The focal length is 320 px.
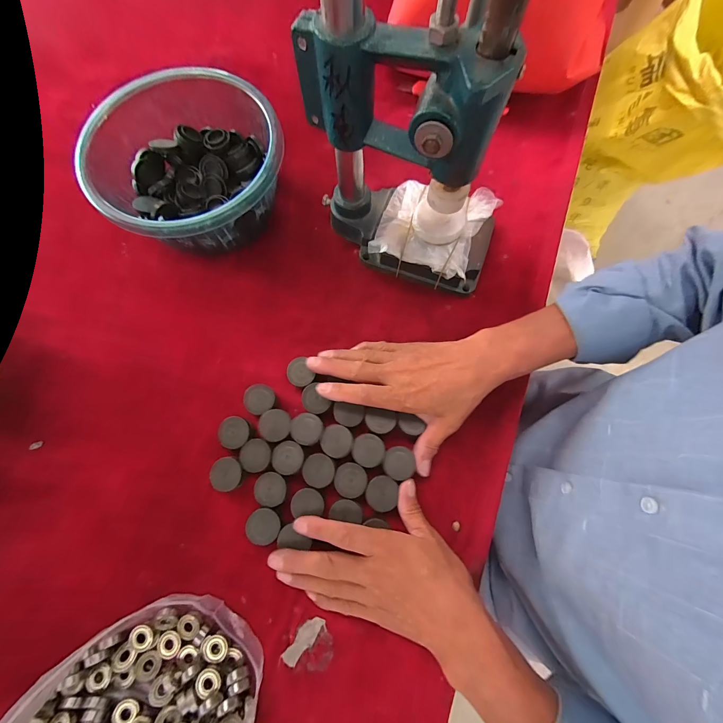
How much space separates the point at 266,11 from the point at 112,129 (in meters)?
0.345

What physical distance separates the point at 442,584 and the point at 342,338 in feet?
0.838

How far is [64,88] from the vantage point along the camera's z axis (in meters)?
0.483

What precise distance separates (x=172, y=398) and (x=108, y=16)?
0.650 metres

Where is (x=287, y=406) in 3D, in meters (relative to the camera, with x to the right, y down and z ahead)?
(-0.082, 0.051, 0.359)

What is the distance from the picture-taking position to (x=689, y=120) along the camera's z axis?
65.7cm

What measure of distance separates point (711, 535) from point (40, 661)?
52.3cm

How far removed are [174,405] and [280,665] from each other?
10.87 inches

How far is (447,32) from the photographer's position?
201 mm

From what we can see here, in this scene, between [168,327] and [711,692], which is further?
[168,327]

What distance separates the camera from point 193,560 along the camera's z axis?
31.4 cm

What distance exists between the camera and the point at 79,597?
30.8 cm

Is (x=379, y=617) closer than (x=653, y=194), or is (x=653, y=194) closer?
(x=379, y=617)

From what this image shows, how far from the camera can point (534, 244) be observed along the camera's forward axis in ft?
1.341

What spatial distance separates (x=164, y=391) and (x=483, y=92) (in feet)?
1.313

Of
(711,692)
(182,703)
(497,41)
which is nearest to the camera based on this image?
(711,692)

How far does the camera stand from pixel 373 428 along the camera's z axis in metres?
0.334

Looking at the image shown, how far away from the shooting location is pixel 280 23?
0.495 meters

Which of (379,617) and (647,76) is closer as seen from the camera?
(379,617)

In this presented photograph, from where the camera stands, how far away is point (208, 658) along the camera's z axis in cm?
28.8

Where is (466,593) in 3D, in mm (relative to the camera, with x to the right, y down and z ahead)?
(86, 191, 265)

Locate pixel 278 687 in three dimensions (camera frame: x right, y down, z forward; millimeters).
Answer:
(-75, 293, 289)

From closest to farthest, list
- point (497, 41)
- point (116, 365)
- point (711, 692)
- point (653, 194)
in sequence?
point (711, 692), point (497, 41), point (116, 365), point (653, 194)
